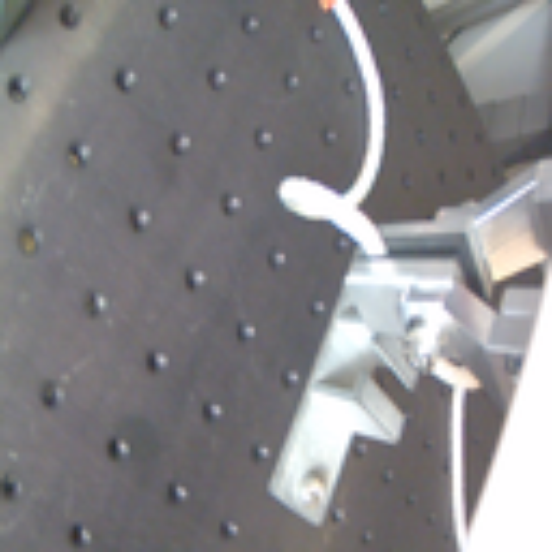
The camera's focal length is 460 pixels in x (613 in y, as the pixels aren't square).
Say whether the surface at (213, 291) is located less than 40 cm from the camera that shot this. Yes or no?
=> Yes.
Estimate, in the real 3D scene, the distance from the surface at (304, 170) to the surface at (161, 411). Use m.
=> 0.09 m
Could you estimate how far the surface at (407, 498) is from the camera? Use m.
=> It's about 0.22 m away.
